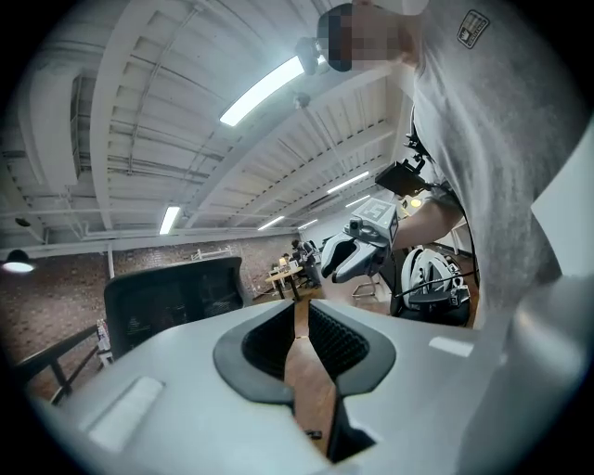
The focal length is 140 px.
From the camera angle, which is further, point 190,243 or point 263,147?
point 190,243

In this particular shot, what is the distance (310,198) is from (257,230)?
2185 millimetres

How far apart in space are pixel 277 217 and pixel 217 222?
1.96 metres

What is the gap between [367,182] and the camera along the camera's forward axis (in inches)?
165.42

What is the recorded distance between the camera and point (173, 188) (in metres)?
1.85

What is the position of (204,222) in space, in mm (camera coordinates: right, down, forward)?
(-2542, -342, 3389)

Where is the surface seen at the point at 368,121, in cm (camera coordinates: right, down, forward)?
(138.1, -223.6, 215.1)

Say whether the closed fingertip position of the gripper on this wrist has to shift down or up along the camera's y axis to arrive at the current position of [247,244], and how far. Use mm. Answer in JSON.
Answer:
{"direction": "down", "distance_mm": 299}

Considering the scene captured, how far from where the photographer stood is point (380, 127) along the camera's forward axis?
2155 millimetres

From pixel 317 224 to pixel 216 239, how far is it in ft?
11.05

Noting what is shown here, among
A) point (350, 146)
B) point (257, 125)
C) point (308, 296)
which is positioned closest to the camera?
point (257, 125)

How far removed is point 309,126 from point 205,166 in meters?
1.78

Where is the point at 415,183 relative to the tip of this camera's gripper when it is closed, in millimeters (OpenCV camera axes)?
(239, -162, 124)

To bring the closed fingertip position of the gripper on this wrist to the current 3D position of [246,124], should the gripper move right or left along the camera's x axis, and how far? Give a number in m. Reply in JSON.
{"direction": "left", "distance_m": 0.690}

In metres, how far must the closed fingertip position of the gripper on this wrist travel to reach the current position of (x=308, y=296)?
3.63

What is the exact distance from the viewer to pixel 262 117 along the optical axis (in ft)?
4.77

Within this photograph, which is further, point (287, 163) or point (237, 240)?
point (237, 240)

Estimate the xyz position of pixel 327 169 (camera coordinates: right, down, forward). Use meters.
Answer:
(0.761, -1.722, 3.435)

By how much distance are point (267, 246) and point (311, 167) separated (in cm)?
374.1

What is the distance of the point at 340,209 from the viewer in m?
4.55

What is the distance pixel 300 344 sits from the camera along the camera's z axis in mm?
1589

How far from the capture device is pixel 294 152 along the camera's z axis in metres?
2.44

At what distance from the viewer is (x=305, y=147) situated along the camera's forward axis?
2420mm

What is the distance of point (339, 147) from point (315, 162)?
23.88 inches

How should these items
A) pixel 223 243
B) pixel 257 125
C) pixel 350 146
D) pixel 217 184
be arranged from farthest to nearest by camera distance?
pixel 223 243, pixel 350 146, pixel 217 184, pixel 257 125

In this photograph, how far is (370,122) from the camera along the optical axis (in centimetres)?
219.0

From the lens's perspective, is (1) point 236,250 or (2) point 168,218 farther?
(1) point 236,250
